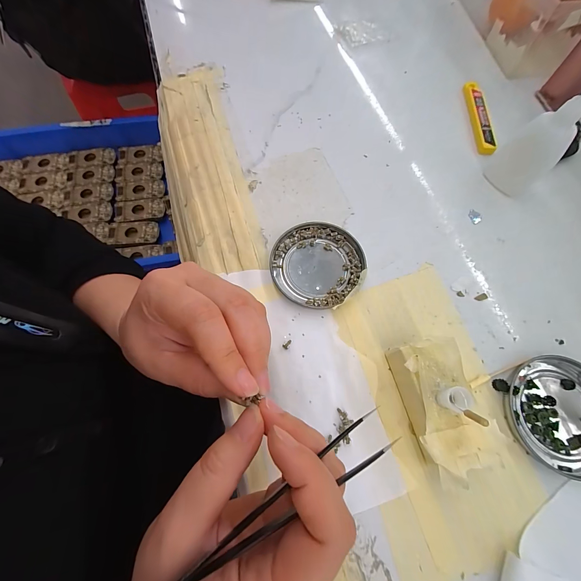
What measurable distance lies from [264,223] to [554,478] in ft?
0.94

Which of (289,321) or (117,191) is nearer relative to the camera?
(289,321)

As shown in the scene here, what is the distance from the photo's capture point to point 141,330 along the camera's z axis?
0.16 metres

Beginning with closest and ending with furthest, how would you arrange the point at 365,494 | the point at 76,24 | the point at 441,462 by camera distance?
the point at 441,462, the point at 365,494, the point at 76,24

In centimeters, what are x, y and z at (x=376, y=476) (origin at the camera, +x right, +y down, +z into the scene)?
(5.9, 12.7, 19.5)

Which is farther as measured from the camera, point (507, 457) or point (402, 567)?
point (507, 457)

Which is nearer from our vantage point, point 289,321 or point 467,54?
point 289,321

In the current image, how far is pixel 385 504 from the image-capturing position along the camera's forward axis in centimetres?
18.9

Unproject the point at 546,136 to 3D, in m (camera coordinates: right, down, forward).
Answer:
(0.213, -0.128, 0.238)

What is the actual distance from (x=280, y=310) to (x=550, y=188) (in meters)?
0.30

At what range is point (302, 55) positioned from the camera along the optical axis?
0.37 meters

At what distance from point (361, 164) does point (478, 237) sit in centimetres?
13.2

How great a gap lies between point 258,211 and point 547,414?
0.917ft

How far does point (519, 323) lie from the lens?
0.774ft

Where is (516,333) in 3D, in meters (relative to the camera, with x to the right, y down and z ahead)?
(0.183, 0.035, 0.233)

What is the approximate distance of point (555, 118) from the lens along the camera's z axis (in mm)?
228

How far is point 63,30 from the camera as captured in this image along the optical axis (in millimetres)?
635

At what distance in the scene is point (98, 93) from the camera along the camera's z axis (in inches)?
38.31

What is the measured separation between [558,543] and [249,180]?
35.8 cm

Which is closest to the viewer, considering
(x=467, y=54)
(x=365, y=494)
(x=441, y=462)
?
(x=441, y=462)

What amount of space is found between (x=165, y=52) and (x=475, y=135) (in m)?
0.38

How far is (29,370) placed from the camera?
0.544 feet

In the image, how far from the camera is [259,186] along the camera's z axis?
11.29 inches
